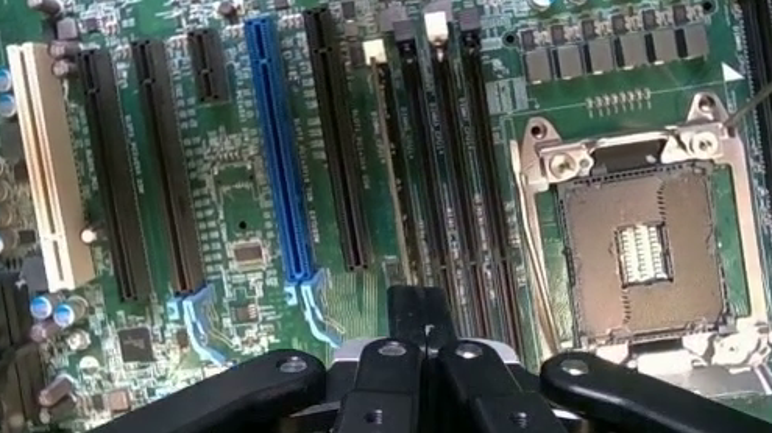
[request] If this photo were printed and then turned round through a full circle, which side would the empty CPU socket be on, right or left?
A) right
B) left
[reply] A)
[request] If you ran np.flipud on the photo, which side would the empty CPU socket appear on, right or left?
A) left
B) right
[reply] B)
